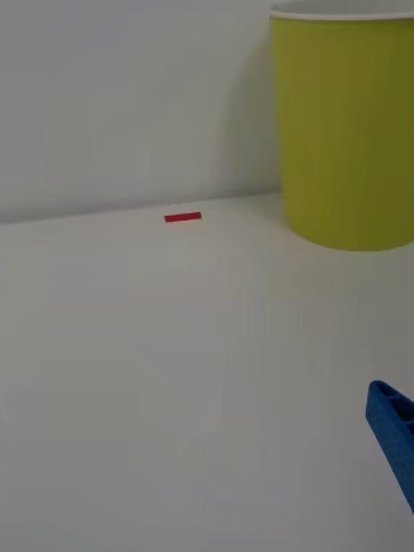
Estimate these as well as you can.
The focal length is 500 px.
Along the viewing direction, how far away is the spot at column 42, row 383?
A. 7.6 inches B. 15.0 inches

B. 15.0 inches

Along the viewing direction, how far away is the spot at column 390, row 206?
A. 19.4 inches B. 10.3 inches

A. 19.4 inches

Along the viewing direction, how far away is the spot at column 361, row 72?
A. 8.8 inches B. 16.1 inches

B. 16.1 inches

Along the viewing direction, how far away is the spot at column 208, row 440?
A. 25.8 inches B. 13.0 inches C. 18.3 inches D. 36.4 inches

B. 13.0 inches

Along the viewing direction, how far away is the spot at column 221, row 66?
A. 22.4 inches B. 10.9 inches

A. 22.4 inches

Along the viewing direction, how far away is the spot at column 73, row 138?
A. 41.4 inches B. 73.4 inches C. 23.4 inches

C. 23.4 inches

